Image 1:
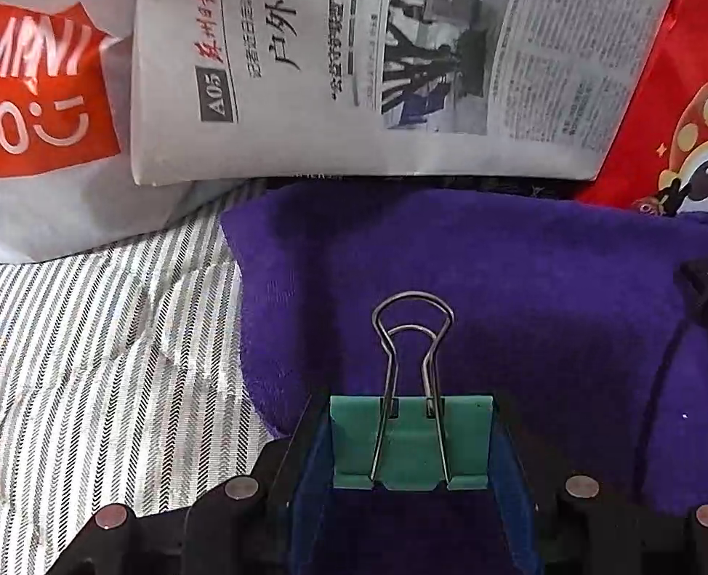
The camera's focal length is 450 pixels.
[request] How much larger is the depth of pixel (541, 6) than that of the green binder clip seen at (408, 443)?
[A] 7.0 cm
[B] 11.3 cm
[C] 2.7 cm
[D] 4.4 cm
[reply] A
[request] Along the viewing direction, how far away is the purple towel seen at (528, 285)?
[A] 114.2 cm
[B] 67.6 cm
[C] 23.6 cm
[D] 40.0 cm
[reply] C
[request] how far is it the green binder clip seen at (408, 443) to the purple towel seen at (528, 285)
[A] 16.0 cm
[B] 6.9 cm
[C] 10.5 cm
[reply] A
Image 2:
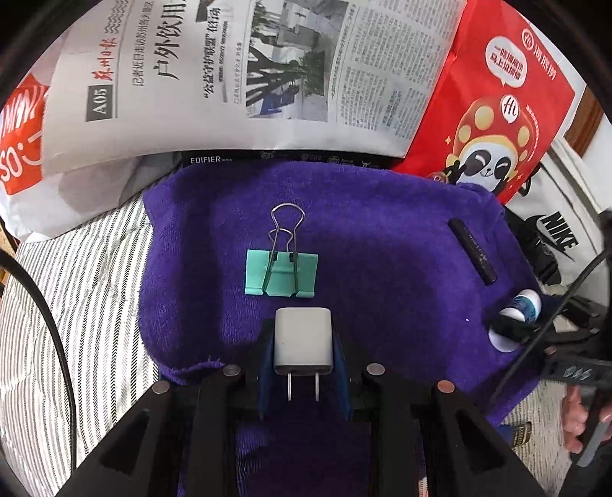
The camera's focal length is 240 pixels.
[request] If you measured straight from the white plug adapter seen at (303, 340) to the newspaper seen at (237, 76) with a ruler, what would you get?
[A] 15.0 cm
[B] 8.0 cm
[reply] A
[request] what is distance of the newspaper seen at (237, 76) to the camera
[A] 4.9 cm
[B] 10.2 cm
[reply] B
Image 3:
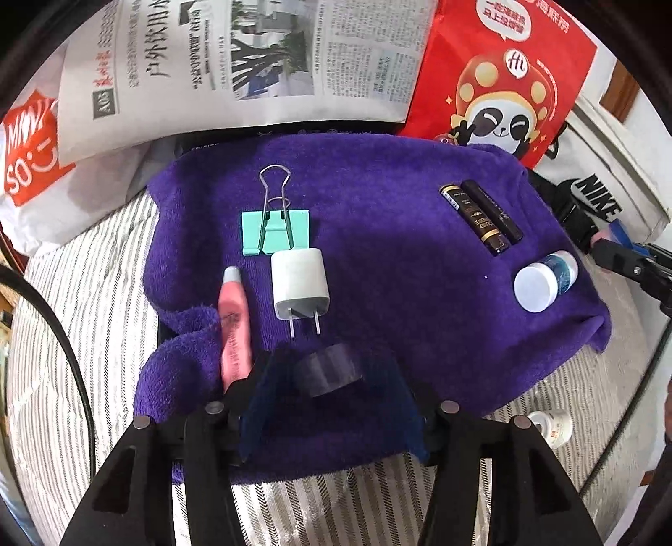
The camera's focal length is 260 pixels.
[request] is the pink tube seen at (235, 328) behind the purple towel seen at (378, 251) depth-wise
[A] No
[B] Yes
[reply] A
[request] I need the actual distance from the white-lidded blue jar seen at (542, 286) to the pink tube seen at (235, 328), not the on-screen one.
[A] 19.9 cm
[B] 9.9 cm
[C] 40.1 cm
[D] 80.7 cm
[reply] A
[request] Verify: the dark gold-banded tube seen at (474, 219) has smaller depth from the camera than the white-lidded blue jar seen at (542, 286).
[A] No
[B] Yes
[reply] A
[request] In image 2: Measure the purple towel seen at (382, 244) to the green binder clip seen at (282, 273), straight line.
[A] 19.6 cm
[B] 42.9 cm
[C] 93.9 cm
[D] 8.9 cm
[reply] D
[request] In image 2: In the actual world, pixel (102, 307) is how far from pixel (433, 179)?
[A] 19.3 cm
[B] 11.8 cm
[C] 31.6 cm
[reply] C
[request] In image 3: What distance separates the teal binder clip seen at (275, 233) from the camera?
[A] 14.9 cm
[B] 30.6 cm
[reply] A
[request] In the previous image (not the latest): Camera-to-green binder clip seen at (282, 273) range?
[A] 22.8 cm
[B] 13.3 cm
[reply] B
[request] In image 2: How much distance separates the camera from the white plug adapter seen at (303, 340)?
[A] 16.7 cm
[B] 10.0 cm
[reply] B
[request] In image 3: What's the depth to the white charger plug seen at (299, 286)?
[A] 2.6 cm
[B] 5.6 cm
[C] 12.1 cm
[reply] C
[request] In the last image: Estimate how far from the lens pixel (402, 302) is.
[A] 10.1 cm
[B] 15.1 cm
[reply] B
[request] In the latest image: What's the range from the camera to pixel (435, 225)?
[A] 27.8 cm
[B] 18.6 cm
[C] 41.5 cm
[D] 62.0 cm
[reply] B
